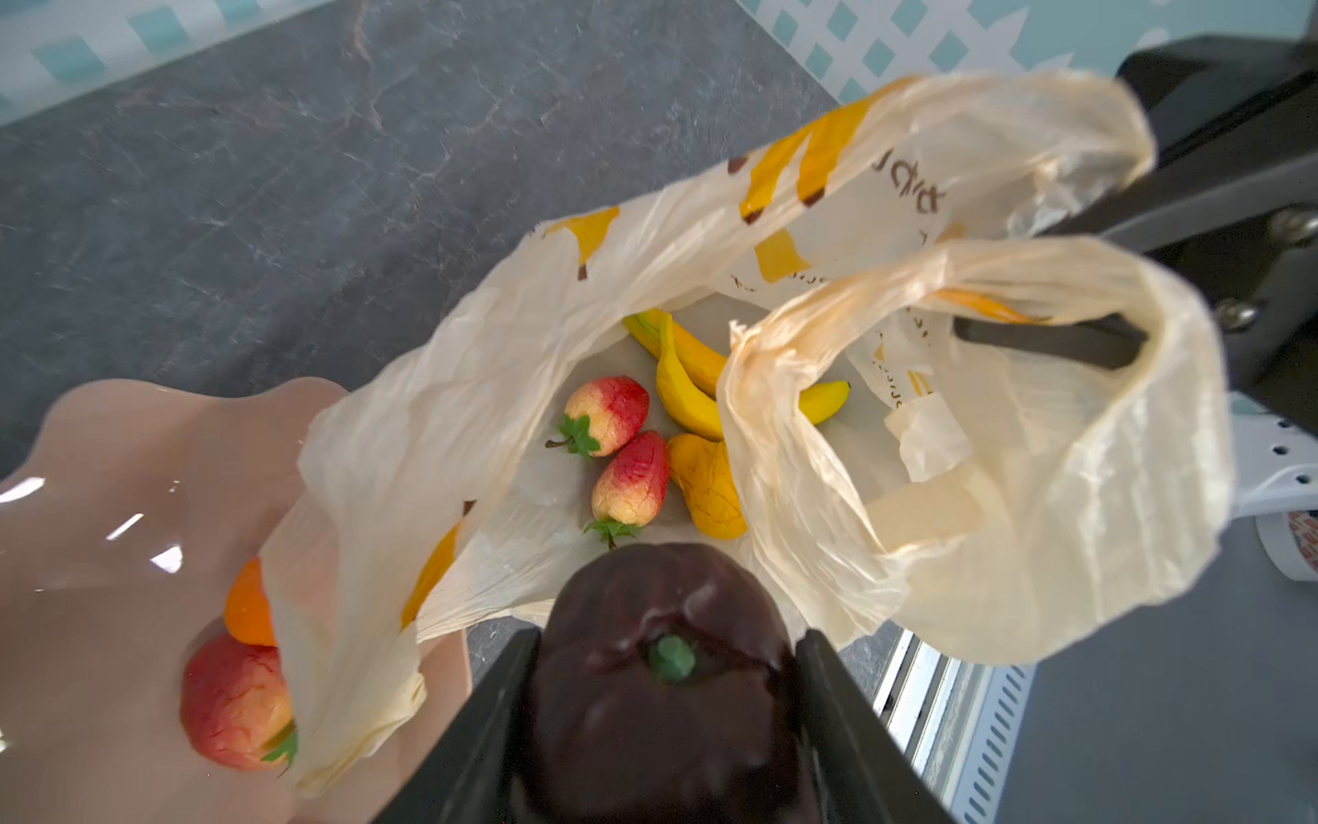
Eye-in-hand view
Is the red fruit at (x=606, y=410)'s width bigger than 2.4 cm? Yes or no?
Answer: yes
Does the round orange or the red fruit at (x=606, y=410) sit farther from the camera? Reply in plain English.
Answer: Between the round orange and the red fruit at (x=606, y=410), the greater distance from the camera belongs to the red fruit.
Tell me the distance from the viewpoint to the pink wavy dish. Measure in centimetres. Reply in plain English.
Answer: The z-distance from the camera to the pink wavy dish is 24.7 cm.
